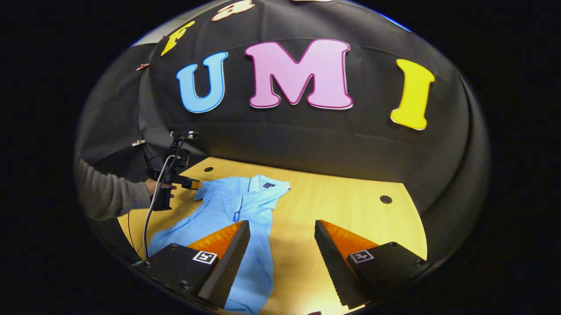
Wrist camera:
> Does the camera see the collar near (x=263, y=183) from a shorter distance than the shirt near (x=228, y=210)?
No.
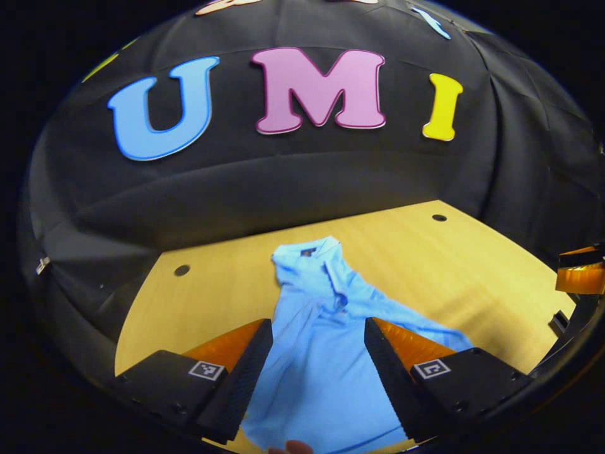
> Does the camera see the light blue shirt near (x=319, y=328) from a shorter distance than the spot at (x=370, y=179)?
Yes.
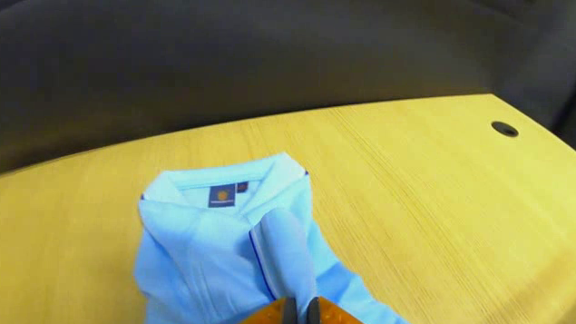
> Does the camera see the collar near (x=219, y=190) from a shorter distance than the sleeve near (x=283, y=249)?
No.
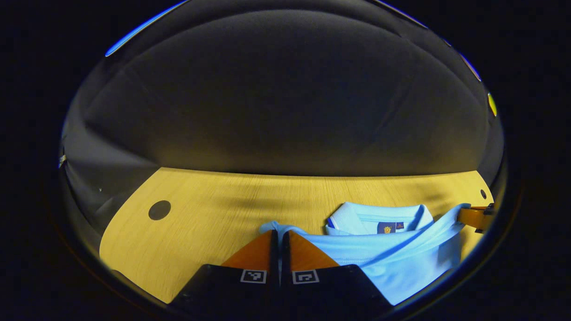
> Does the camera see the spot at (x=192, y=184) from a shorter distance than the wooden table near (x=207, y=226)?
No.
